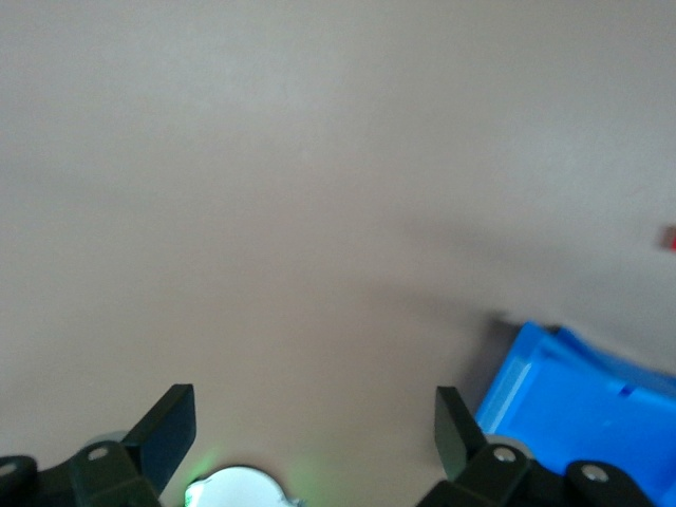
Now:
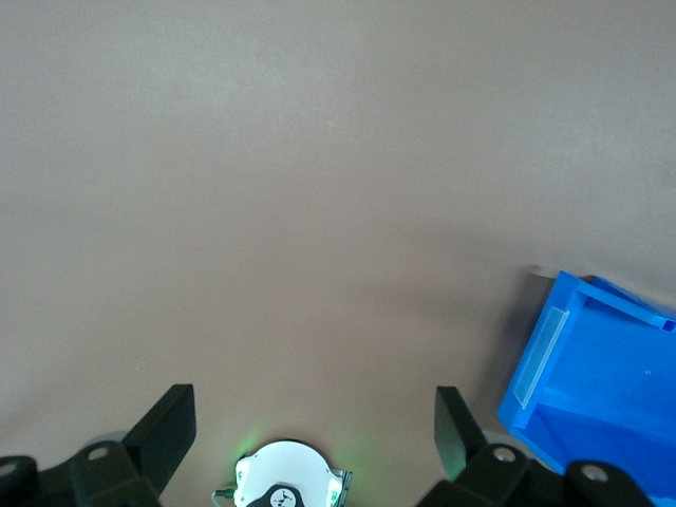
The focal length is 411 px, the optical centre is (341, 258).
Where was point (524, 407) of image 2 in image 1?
hidden
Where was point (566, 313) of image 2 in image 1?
[528, 365]
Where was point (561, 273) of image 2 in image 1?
[526, 323]
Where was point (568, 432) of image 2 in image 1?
hidden
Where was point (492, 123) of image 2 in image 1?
[469, 165]
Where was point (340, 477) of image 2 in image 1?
[294, 506]
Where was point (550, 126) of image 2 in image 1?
[527, 173]
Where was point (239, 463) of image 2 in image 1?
[190, 486]
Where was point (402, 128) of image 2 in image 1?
[377, 163]
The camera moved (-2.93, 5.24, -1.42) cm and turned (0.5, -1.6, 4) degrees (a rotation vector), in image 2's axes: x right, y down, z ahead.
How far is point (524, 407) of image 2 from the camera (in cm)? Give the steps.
Same point in image 1: hidden, so can't triangulate
Estimated depth ~ 56.9 cm
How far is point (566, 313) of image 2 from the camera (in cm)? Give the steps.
Same point in image 1: (528, 365)
Lens distortion: small
Without the rotation = (528, 365) rotated by (-0.5, 1.6, -4) degrees = (550, 356)
Parallax in y = 356 - 313 = 43 px
Pixels from centre = 356 - 258 = 98 px
Depth = (focal length * move down - pixels from centre * move ahead) / parallax = (411 * 5.24 - 98 * (-1.42)) / 43 = (2153.64 - (-139.16)) / 43 = 2292.8 / 43 = 53.3 cm
